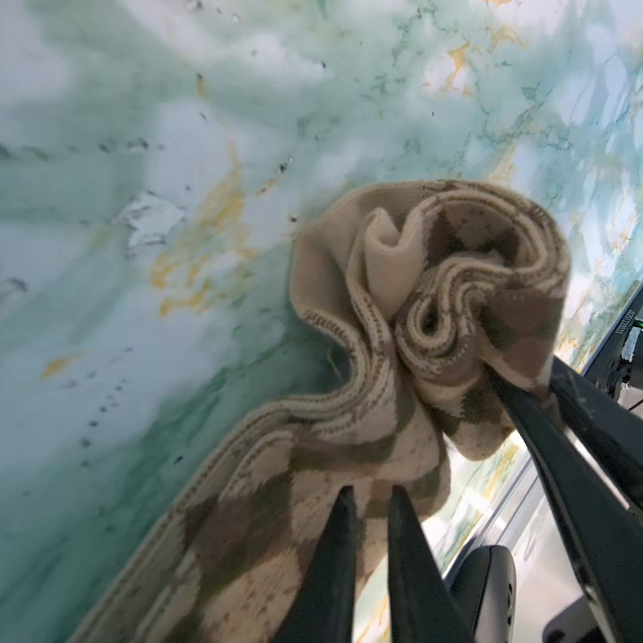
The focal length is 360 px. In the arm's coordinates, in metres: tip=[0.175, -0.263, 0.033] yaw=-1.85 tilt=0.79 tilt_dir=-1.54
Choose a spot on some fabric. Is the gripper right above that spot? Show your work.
Fabric: at (432, 269)
Spot straight below the gripper: (312, 460)
Error right in the image ≈ 0.020 m
Error up in the image ≈ 0.056 m
Image right, in the arm's axes = (cos(yaw), sin(yaw)) = (cos(-1.85), sin(-1.85)) = (-0.276, -0.961)
Image up, in the arm's axes = (-sin(yaw), cos(yaw)) = (0.961, -0.276)
Move = error right × image right + error up × image up = 0.020 × (-0.276, -0.961) + 0.056 × (0.961, -0.276) = (0.048, -0.035) m
Goal = tip + move = (0.175, -0.263) + (0.048, -0.035) = (0.223, -0.298) m
Length of the move = √(0.048² + (-0.035)²) = 0.059 m
Lined up (within 0.02 m)? 0.059 ≥ 0.02, so no
